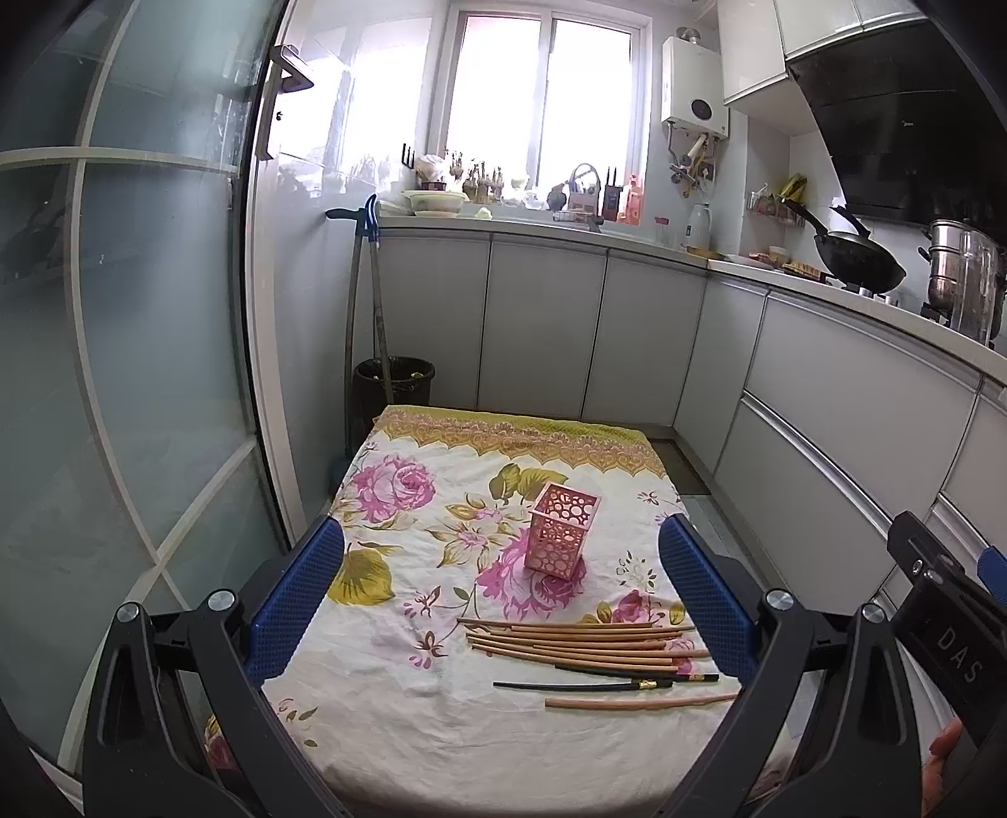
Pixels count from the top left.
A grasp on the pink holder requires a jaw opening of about 69 mm.
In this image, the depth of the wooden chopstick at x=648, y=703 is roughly 304 mm.
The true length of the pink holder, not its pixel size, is 122 mm.
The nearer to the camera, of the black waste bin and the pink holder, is the pink holder.
